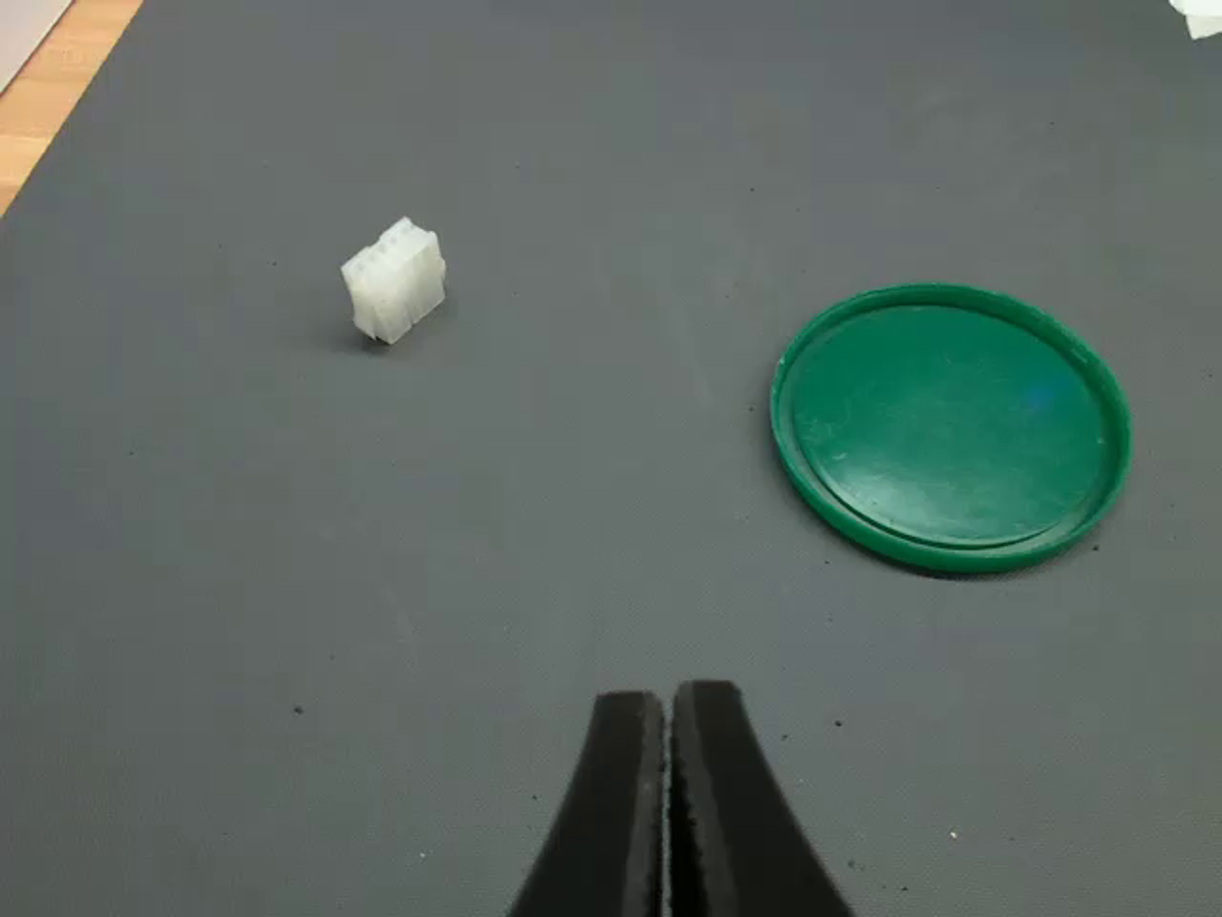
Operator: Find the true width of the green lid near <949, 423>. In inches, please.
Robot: Around 3 inches across.
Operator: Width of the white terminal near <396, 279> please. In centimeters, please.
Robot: Close to 3 centimeters.
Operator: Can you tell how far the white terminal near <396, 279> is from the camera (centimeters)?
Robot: It's 32 centimeters away.
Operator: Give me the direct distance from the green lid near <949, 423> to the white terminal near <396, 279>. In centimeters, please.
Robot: Roughly 15 centimeters in a straight line.
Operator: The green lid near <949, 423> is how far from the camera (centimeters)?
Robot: I'd say 29 centimeters.
